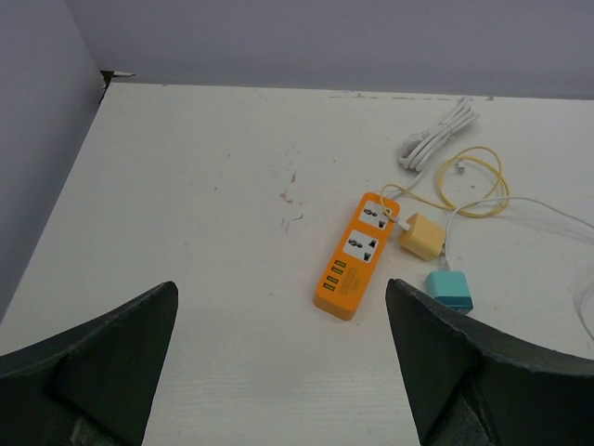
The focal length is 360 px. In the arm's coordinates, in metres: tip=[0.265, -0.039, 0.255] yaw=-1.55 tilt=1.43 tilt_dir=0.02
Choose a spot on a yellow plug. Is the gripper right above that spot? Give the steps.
Yellow plug: at (423, 239)
Where the gripper would land: (284, 390)
Error right in the picture ≈ 0.158 m
Error up in the picture ≈ 0.158 m
Picture right, in the arm's axes = (cos(yaw), sin(yaw)) = (cos(-1.55), sin(-1.55)) = (0.021, -1.000)
Picture up, in the arm's axes = (-sin(yaw), cos(yaw)) = (1.000, 0.021)
Move = error right × picture right + error up × picture up = 0.158 × (0.021, -1.000) + 0.158 × (1.000, 0.021) = (0.161, -0.155) m
Target = tip + move = (0.265, -0.039) + (0.161, -0.155) = (0.426, -0.194) m
Distance to move = √(0.161² + (-0.155)²) = 0.223 m
Lined up (within 0.02 m)? 0.223 ≥ 0.02, so no
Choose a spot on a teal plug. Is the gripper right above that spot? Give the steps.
Teal plug: at (446, 287)
Where the gripper would land: (284, 390)
Error right in the picture ≈ 0.174 m
Error up in the picture ≈ 0.099 m
Picture right, in the arm's axes = (cos(yaw), sin(yaw)) = (cos(-1.55), sin(-1.55)) = (0.021, -1.000)
Picture up, in the arm's axes = (-sin(yaw), cos(yaw)) = (1.000, 0.021)
Move = error right × picture right + error up × picture up = 0.174 × (0.021, -1.000) + 0.099 × (1.000, 0.021) = (0.103, -0.172) m
Target = tip + move = (0.265, -0.039) + (0.103, -0.172) = (0.368, -0.211) m
Distance to move = √(0.103² + (-0.172)²) = 0.200 m
Lined up (within 0.02 m)? 0.200 ≥ 0.02, so no
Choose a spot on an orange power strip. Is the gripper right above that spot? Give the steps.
Orange power strip: at (345, 279)
Where the gripper would land: (284, 390)
Error right in the picture ≈ 0.063 m
Error up in the picture ≈ 0.107 m
Picture right, in the arm's axes = (cos(yaw), sin(yaw)) = (cos(-1.55), sin(-1.55)) = (0.021, -1.000)
Picture up, in the arm's axes = (-sin(yaw), cos(yaw)) = (1.000, 0.021)
Move = error right × picture right + error up × picture up = 0.063 × (0.021, -1.000) + 0.107 × (1.000, 0.021) = (0.108, -0.061) m
Target = tip + move = (0.265, -0.039) + (0.108, -0.061) = (0.373, -0.100) m
Distance to move = √(0.108² + (-0.061)²) = 0.124 m
Lined up (within 0.02 m)? 0.124 ≥ 0.02, so no
